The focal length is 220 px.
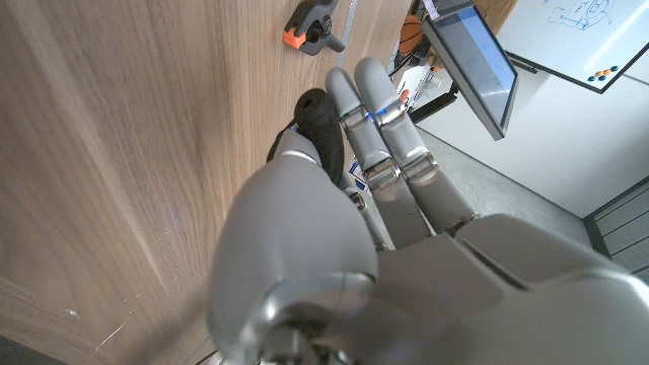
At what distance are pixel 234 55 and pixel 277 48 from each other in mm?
62

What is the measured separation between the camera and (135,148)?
0.199 meters

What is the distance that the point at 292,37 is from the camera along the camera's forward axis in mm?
261

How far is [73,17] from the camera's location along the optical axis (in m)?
0.134

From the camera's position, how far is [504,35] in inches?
61.00

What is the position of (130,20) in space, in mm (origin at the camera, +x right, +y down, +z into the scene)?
(-134, -109, 154)

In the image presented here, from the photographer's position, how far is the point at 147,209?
24.1 cm

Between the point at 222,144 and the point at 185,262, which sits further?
the point at 185,262

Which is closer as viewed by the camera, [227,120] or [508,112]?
[227,120]

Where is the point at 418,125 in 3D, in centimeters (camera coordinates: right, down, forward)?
(99.5, -67.6, 241.1)

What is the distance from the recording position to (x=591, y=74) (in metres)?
1.407

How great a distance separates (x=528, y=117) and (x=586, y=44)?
570mm

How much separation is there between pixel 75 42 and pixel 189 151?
11.5 centimetres

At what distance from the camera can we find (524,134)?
193.0 cm

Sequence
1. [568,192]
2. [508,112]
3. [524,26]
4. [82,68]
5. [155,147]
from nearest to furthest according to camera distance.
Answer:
[82,68] < [155,147] < [508,112] < [524,26] < [568,192]

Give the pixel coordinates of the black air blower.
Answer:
[316,126]

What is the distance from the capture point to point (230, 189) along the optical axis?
1.105ft

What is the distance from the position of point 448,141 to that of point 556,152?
80.7 cm
